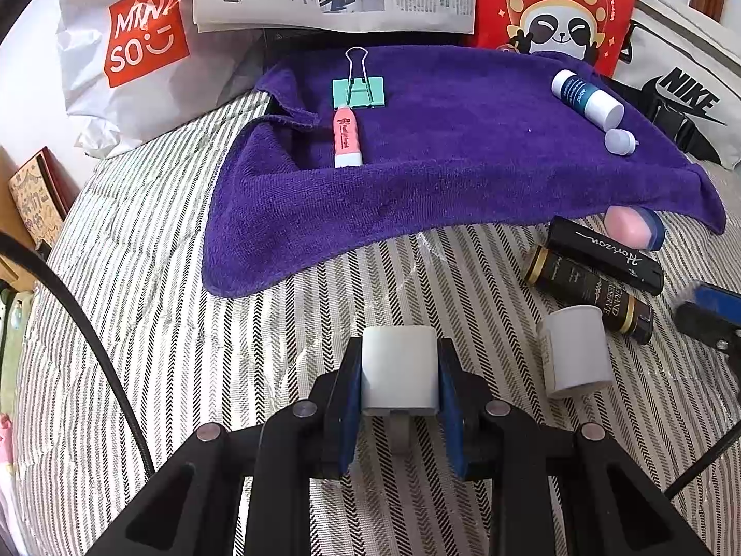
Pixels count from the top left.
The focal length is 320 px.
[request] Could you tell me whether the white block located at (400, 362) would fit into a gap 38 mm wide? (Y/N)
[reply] Y.
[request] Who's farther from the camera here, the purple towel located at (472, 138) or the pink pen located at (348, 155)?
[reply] The purple towel.
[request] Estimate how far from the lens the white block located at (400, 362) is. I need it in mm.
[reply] 101 mm.
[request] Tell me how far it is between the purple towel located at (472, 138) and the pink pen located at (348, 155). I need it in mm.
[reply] 92 mm.
